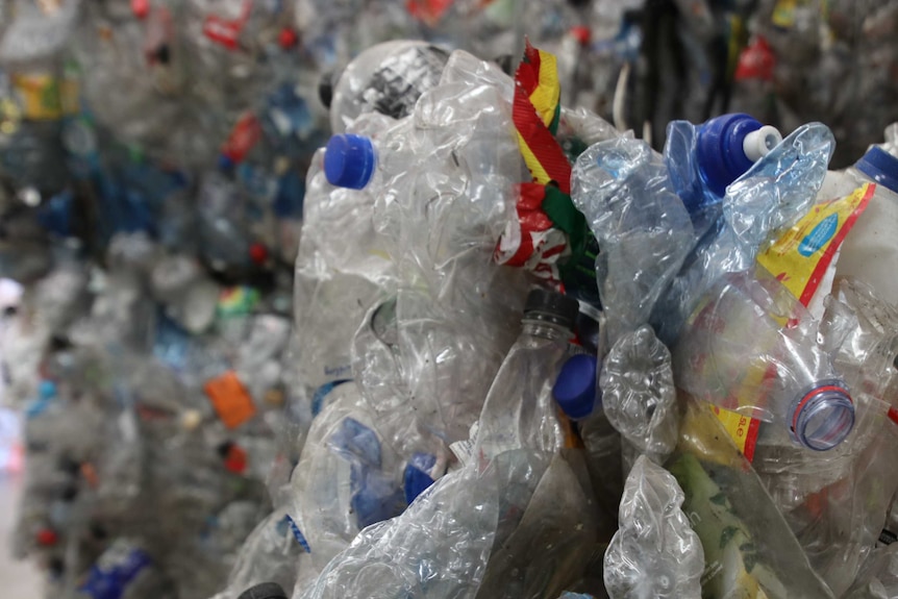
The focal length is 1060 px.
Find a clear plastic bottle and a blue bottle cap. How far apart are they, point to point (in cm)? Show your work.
Clear plastic bottle: at (631, 226), depth: about 58.2 cm
Blue bottle cap: at (724, 149), depth: about 58.2 cm
Difference in the image plane: about 6.6 cm
Depth difference = 58.2 - 58.2 = 0.0 cm
Straight-line distance = sqrt(difference in the image plane^2 + depth difference^2) = sqrt(6.6^2 + 0.0^2) = 6.6 cm
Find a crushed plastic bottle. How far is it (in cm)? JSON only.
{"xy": [764, 363], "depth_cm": 54.4}
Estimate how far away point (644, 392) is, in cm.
57.3
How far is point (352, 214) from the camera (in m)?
0.767
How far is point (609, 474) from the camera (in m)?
0.655
